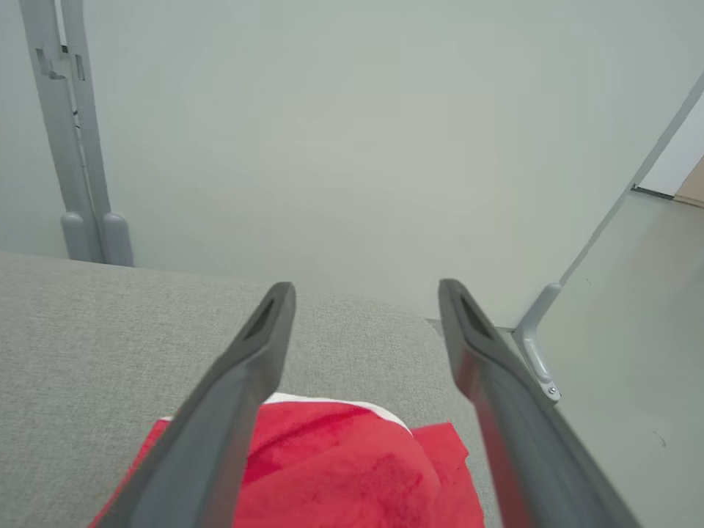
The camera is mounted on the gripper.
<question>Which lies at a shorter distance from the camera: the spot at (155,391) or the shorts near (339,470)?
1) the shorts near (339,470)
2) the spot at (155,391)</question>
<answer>1)</answer>
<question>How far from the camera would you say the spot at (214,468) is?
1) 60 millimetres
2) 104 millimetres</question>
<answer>1)</answer>
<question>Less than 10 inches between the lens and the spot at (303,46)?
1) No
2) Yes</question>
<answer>1)</answer>
